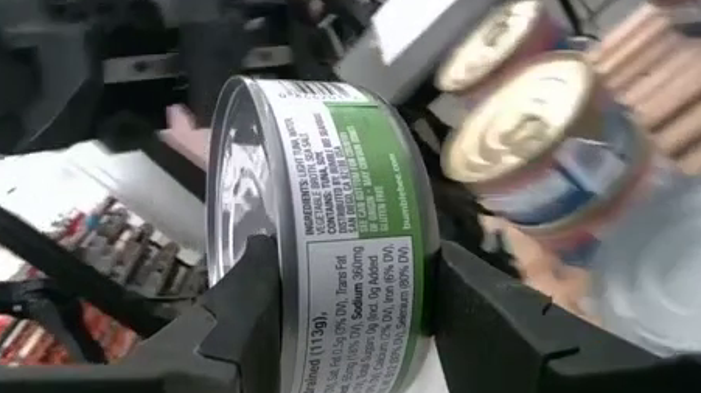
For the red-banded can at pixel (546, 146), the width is 3 inches.
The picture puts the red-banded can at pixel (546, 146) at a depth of 9 inches.
